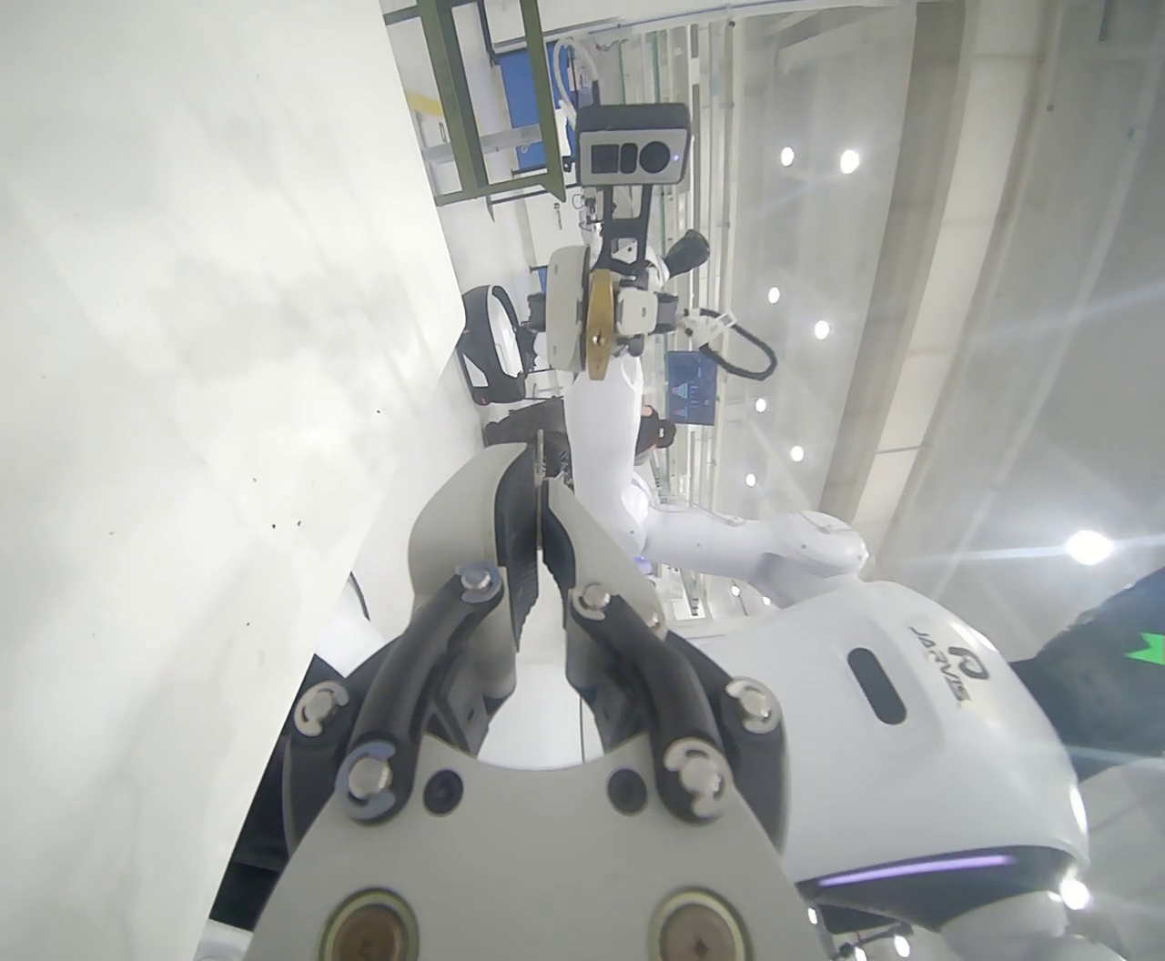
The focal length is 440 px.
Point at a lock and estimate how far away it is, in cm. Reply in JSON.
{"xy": [599, 329], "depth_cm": 19.4}
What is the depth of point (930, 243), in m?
3.548
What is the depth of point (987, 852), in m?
0.277
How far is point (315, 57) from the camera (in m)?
0.328
